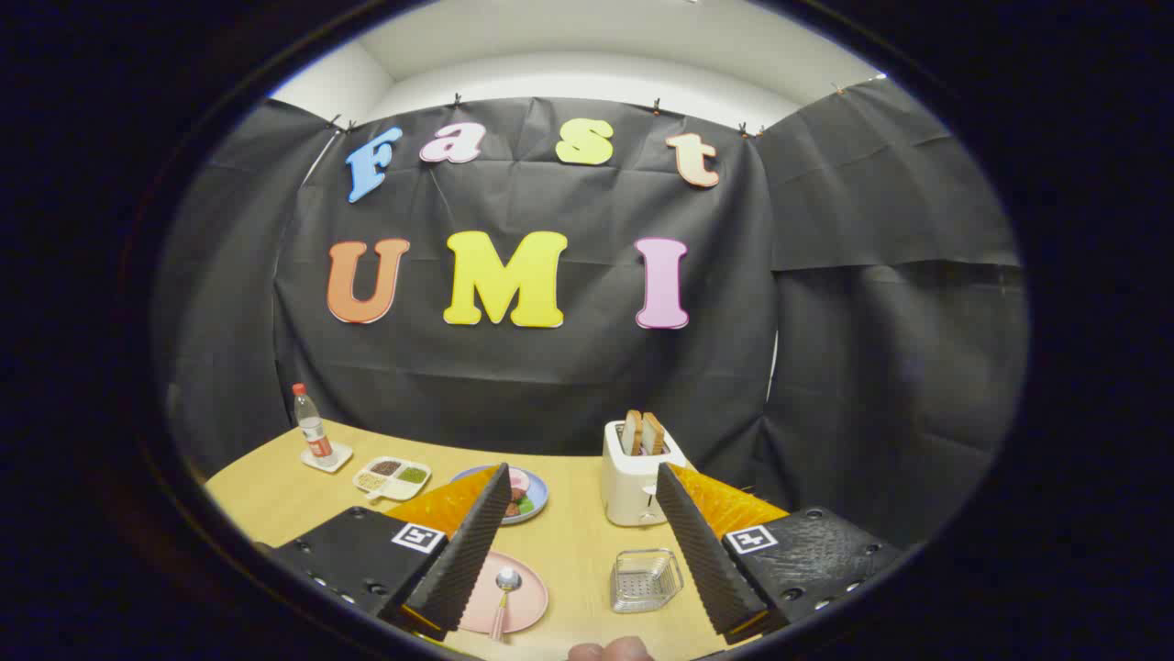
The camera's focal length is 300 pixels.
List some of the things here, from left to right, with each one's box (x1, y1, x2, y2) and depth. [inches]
- white divided sauce dish: [352, 456, 431, 500]; 15.9 in
- purple letter: [420, 122, 486, 163]; 29.2 in
- yellow letter: [443, 231, 567, 328]; 31.6 in
- blue plate: [450, 465, 548, 525]; 19.8 in
- yellow letter: [556, 118, 614, 164]; 32.6 in
- white toaster: [601, 420, 687, 526]; 15.5 in
- bread slice: [620, 410, 642, 455]; 19.4 in
- purple letter: [635, 238, 689, 329]; 33.3 in
- bread slice: [642, 412, 665, 454]; 18.7 in
- orange letter: [666, 133, 718, 187]; 35.0 in

